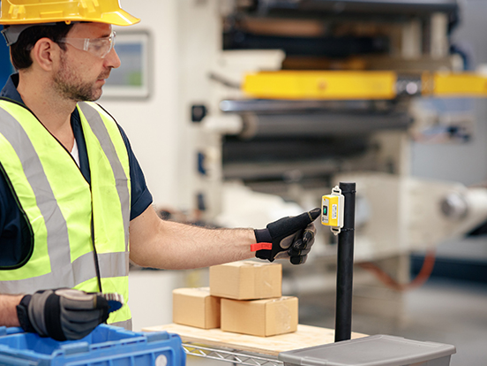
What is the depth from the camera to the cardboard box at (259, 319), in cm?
245.5
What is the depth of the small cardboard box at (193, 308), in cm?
255.7
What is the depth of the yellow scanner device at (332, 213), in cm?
199.0
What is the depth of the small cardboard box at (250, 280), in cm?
249.6
